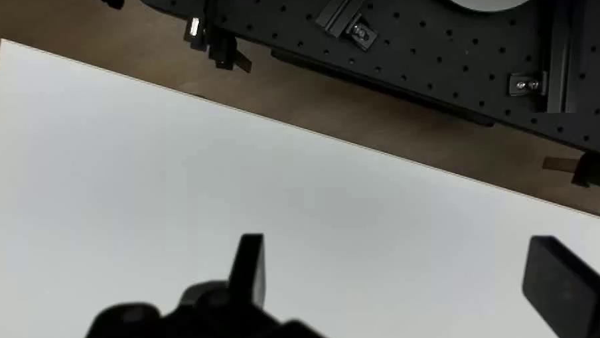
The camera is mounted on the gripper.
the white table at pixel (x=145, y=173) depth value: 24.3 in
camera-nearest of the surface at (x=150, y=12) and the black perforated platform at pixel (x=450, y=52): The black perforated platform at pixel (x=450, y=52)
depth to the surface at (x=40, y=18): 55.7 in
real distance the black perforated platform at pixel (x=450, y=52) to the white table at pixel (x=145, y=173): 15.4 in
